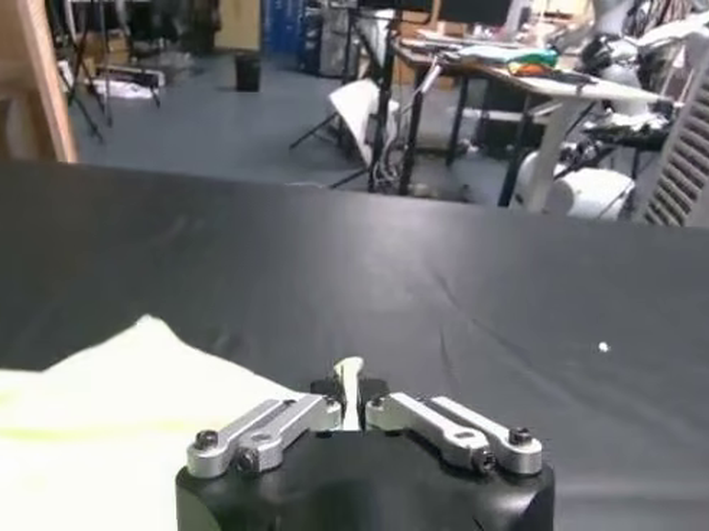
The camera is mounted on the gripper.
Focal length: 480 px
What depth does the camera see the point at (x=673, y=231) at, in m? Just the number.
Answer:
0.490
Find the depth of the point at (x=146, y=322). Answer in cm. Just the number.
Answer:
28.0
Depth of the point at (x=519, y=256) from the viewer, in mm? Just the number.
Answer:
411
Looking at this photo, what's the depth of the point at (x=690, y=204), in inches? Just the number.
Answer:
40.5
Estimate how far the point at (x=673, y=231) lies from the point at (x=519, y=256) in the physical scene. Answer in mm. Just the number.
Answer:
197
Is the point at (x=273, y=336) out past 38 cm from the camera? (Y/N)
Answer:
N.
